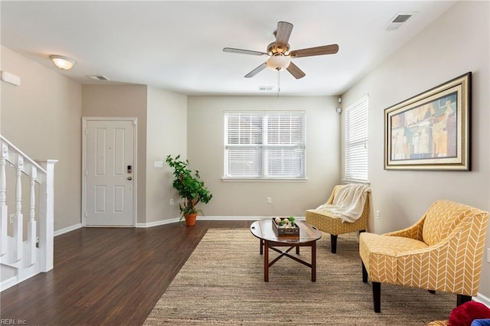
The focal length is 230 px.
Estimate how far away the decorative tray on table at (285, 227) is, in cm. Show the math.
Edge pixels: (272, 226), (298, 226)
Physical size ≈ 27.3 cm
Size in pixels = 298 − 272 = 26 px
Depth = focal length × physical size / size in pixels = 230 × 27.3 / 26 = 241.5 cm
